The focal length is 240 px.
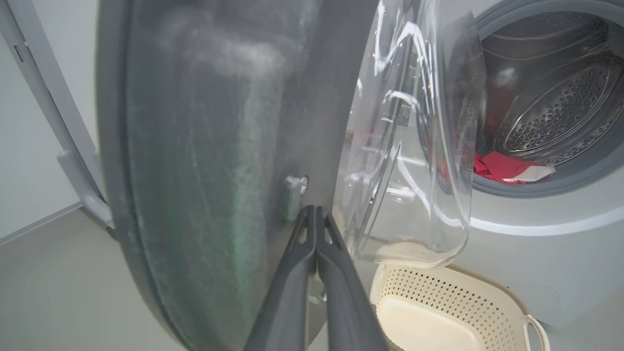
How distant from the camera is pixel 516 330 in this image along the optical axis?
1.364ft

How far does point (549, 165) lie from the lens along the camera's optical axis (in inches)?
15.27

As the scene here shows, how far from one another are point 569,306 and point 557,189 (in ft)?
0.90

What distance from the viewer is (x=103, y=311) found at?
0.51 metres

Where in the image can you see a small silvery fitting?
[294,187]

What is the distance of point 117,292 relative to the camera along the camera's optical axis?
54.8 centimetres

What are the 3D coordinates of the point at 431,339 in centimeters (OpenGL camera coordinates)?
(25.9, -33.2, -50.6)

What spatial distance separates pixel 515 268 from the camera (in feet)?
1.54

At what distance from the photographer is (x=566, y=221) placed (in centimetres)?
38.9

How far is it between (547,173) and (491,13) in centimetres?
27.4

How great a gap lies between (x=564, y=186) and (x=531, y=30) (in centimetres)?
25.1

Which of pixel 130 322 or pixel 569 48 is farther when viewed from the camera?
pixel 130 322

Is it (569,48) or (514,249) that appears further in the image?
(514,249)

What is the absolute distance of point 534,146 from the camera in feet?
1.30

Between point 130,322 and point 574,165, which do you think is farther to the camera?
point 130,322

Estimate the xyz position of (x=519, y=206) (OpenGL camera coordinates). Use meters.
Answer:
(0.372, -0.037, -0.415)

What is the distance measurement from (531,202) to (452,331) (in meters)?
0.32

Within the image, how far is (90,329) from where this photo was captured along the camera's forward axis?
47.0 centimetres
